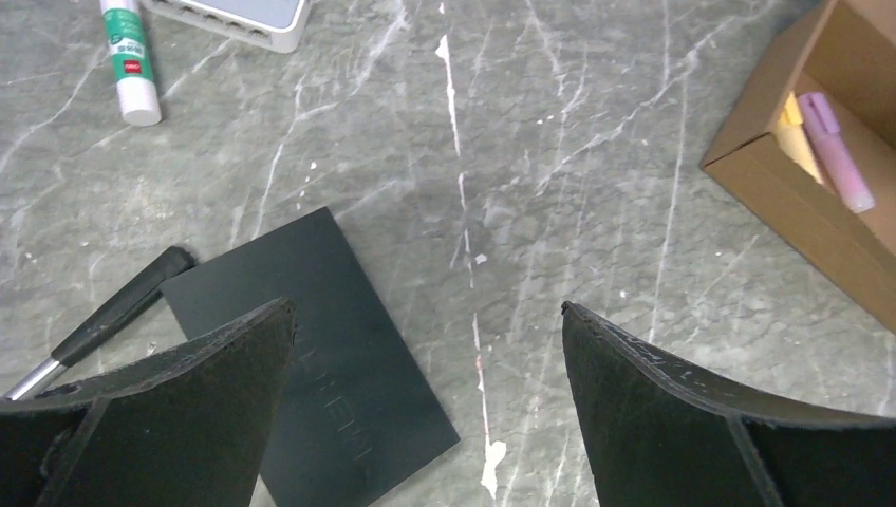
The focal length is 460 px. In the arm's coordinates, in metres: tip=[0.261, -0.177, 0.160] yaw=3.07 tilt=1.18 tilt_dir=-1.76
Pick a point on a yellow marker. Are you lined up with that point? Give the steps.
Yellow marker: at (791, 129)
Going straight down, the gripper lands at: (376, 342)
Gap right in the image ≈ 0.351 m
Gap up in the image ≈ 0.197 m
Image right, in the arm's axes = (cos(yaw), sin(yaw)) = (cos(3.07), sin(3.07)) = (-0.997, 0.072)
Image up, in the arm's axes = (-sin(yaw), cos(yaw)) = (-0.072, -0.997)
Move = gap right × image right + gap up × image up = 0.351 × (-0.997, 0.072) + 0.197 × (-0.072, -0.997) = (-0.364, -0.171) m
Goal = tip + move = (0.261, -0.177) + (-0.364, -0.171) = (-0.103, -0.348) m
Length of the move = √((-0.364)² + (-0.171)²) = 0.402 m
Lined up (within 0.02 m)? 0.402 ≥ 0.02, so no
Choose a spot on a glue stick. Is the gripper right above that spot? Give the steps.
Glue stick: at (138, 99)
Going straight down, the gripper lands at: (376, 342)
Gap right in the image ≈ -0.147 m
Gap up in the image ≈ 0.135 m
Image right, in the arm's axes = (cos(yaw), sin(yaw)) = (cos(3.07), sin(3.07)) = (-0.997, 0.072)
Image up, in the arm's axes = (-sin(yaw), cos(yaw)) = (-0.072, -0.997)
Move = gap right × image right + gap up × image up = -0.147 × (-0.997, 0.072) + 0.135 × (-0.072, -0.997) = (0.137, -0.145) m
Goal = tip + move = (0.261, -0.177) + (0.137, -0.145) = (0.398, -0.322) m
Length of the move = √(0.137² + (-0.145)²) = 0.199 m
Lined up (within 0.02 m)? 0.199 ≥ 0.02, so no
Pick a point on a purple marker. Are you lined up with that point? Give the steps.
Purple marker: at (819, 120)
Going straight down, the gripper lands at: (376, 342)
Gap right in the image ≈ 0.383 m
Gap up in the image ≈ 0.210 m
Image right, in the arm's axes = (cos(yaw), sin(yaw)) = (cos(3.07), sin(3.07)) = (-0.997, 0.072)
Image up, in the arm's axes = (-sin(yaw), cos(yaw)) = (-0.072, -0.997)
Move = gap right × image right + gap up × image up = 0.383 × (-0.997, 0.072) + 0.210 × (-0.072, -0.997) = (-0.397, -0.182) m
Goal = tip + move = (0.261, -0.177) + (-0.397, -0.182) = (-0.136, -0.359) m
Length of the move = √((-0.397)² + (-0.182)²) = 0.437 m
Lined up (within 0.02 m)? 0.437 ≥ 0.02, so no
